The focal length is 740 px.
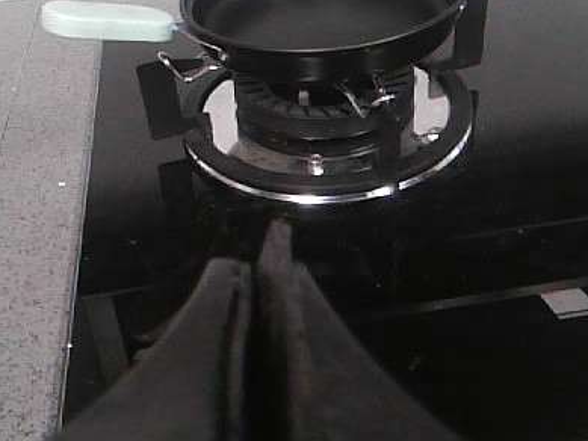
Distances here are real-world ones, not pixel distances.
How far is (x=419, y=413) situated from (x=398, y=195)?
0.33 metres

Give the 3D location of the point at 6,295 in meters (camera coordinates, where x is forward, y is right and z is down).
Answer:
(0.371, -0.143, 0.037)

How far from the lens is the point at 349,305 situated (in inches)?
13.71

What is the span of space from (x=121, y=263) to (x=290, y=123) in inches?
4.70

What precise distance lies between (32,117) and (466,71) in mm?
301

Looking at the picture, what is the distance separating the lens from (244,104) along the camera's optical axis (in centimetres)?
43.2

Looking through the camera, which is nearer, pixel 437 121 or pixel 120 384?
pixel 120 384

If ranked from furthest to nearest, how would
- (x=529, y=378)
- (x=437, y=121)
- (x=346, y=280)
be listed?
(x=437, y=121)
(x=346, y=280)
(x=529, y=378)

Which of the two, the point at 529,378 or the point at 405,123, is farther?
the point at 405,123

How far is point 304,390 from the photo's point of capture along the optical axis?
0.08 metres

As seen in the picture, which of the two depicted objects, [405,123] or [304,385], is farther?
[405,123]

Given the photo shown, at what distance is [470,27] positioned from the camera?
18.67 inches

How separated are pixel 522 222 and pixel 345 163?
9.7cm

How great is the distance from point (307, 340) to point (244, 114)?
0.35 metres

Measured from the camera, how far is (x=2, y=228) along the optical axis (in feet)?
1.35

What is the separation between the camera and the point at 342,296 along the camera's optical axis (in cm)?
35.3

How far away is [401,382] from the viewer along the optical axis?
31.5 cm

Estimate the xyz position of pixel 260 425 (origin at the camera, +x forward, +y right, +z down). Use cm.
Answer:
(10.1, -0.4, 2.7)

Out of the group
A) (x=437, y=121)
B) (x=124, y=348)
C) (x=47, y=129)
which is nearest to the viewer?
(x=124, y=348)

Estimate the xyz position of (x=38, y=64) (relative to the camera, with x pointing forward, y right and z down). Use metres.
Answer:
(0.560, -0.198, -0.121)

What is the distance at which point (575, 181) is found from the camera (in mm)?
407

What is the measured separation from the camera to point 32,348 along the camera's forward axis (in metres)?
0.34

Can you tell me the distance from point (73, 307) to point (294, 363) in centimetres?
29.2
